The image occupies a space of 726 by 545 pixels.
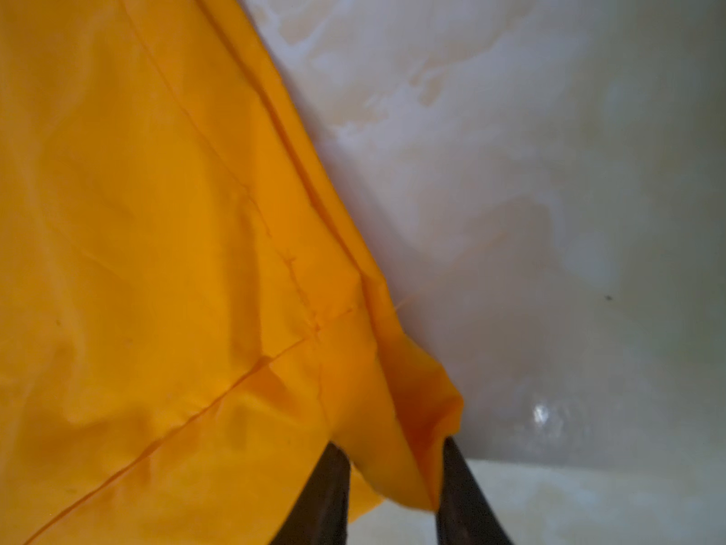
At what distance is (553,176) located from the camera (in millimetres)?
69

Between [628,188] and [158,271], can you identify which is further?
[158,271]

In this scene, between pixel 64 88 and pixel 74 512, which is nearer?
pixel 64 88

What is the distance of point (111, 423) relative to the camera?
0.115 meters

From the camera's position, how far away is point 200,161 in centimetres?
8.7

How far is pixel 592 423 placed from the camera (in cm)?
8.0

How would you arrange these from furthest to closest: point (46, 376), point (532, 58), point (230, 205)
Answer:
point (46, 376), point (230, 205), point (532, 58)

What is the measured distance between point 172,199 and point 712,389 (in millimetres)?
151

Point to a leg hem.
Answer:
[426, 414]

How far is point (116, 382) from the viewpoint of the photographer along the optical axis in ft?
0.361

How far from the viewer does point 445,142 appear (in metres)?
0.074

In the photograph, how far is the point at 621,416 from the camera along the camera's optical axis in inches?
3.03

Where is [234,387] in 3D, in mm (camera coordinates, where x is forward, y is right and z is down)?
(101, -40, 34)

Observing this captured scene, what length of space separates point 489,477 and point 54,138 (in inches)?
6.34

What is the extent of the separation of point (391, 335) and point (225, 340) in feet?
0.168

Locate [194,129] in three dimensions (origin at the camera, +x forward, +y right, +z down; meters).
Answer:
(0.086, -0.045, -0.036)

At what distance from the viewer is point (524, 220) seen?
73 millimetres
